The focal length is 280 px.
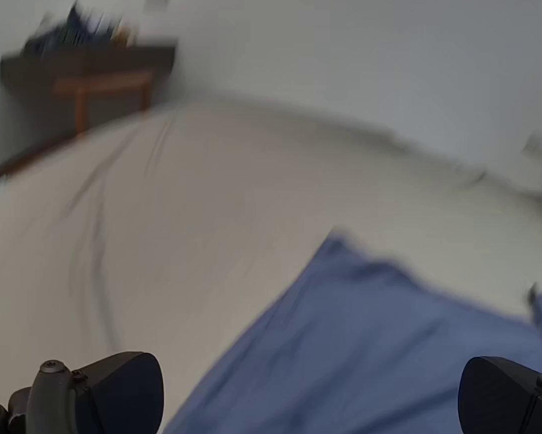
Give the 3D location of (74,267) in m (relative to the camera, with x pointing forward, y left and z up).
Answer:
(0.361, 0.297, -0.073)

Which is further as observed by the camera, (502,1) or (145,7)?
(145,7)

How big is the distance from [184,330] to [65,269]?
8.33 inches

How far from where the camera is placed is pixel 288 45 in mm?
1186

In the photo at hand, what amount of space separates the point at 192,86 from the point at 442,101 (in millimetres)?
1276

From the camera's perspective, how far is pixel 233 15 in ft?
3.859

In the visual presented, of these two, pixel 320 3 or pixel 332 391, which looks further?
pixel 320 3

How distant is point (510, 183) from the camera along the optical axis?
45.26 inches

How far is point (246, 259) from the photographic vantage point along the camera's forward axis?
0.452m

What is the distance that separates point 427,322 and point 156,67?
1.541 m

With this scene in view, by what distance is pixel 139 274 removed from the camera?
15.10 inches

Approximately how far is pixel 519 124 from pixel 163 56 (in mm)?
1872

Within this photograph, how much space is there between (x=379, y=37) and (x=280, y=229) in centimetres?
108.3

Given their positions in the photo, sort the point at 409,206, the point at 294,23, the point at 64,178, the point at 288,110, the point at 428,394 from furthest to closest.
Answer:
1. the point at 288,110
2. the point at 294,23
3. the point at 409,206
4. the point at 64,178
5. the point at 428,394

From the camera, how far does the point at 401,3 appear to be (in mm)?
941

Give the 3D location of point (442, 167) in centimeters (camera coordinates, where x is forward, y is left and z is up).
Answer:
(115.1, -79.5, 23.6)

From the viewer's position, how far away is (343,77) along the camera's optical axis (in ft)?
3.906

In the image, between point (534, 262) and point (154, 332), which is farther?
point (534, 262)

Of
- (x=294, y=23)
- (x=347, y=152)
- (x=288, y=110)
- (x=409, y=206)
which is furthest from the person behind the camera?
(x=288, y=110)

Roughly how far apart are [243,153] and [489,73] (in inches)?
47.56

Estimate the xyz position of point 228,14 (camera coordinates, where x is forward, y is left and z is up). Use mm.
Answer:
(1178, 248, 998)

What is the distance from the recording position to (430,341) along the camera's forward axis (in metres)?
0.337

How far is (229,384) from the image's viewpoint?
0.276 m
